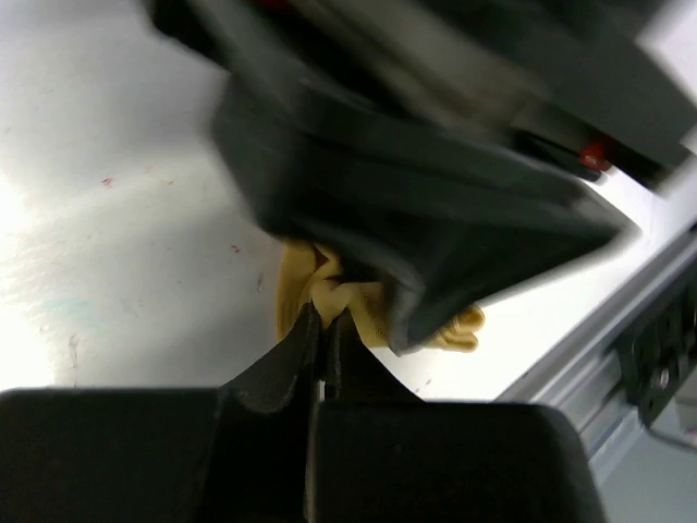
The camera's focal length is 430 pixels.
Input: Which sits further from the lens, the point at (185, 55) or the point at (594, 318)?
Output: point at (594, 318)
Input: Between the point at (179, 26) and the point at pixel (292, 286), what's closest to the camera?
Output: point at (179, 26)
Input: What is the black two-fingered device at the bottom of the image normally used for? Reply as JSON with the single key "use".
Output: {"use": "gripping and picking up objects"}
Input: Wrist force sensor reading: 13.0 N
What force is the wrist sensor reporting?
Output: The wrist sensor is reporting 13.0 N.
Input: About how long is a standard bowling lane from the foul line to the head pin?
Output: It is 60 feet, or about 18.3 metres.
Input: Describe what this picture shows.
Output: A black gripper is closed on a piece of mustard-yellow fabric on a white tabletop, with a blurry dark gripper-like device reaching in from above.
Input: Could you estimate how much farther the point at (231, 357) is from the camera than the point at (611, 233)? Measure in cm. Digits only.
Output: 6
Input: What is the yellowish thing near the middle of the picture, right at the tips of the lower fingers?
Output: It is a bunched-up piece of soft, mustard-yellow fabric.
